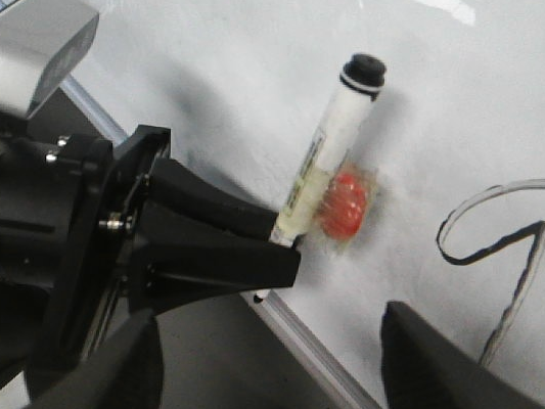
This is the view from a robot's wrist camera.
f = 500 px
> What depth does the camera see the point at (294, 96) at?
Roughly 25.3 cm from the viewpoint.
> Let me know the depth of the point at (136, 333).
Roughly 9.8 cm.
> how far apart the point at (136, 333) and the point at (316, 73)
Somewhere around 17.4 cm.
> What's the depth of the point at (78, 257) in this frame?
Roughly 18.2 cm.
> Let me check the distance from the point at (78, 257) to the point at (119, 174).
My estimate is 4.5 cm.
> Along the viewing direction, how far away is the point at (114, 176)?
It's roughly 20.6 cm from the lens.
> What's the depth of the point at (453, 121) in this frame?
The depth is 19.5 cm.
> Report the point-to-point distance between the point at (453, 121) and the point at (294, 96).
Best guess: 8.6 cm.
